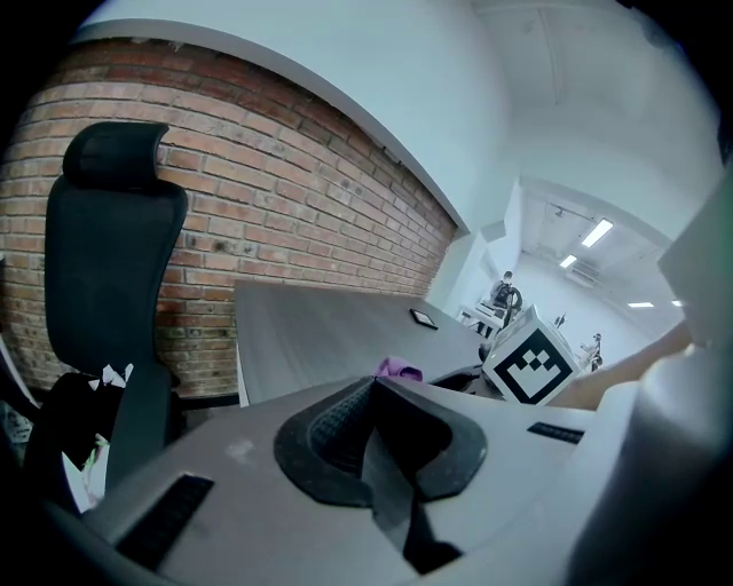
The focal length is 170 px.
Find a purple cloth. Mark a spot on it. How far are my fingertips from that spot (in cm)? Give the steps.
Where the fingertips would meet: at (381, 372), depth ≈ 11.0 cm
Purple cloth: at (391, 366), depth ≈ 21.5 cm
Forward = object depth − fingertip depth = 21.5 − 11.0 = 10.5 cm
Right of the fingertips ≈ 2.1 cm
Down from the fingertips ≈ 4.4 cm
Total distance = √(forward² + right² + down²) = √(10.5² + 2.1² + 4.4²) = 11.6 cm
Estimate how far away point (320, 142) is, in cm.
48.8
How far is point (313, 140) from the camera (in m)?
0.470
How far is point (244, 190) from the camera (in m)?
0.425
